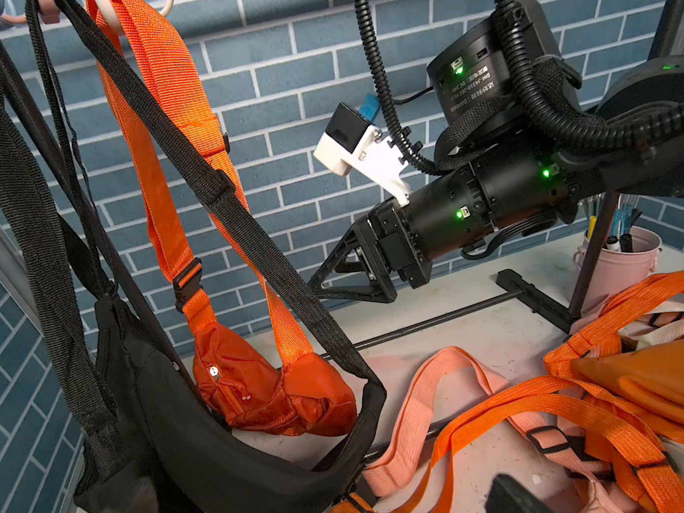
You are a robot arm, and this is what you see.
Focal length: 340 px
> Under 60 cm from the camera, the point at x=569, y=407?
yes
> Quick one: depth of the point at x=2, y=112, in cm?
19.4 cm
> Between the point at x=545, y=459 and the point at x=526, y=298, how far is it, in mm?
290 mm
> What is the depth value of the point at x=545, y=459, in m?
0.393 m
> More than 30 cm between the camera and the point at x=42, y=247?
no
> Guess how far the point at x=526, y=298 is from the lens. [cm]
62.4 cm
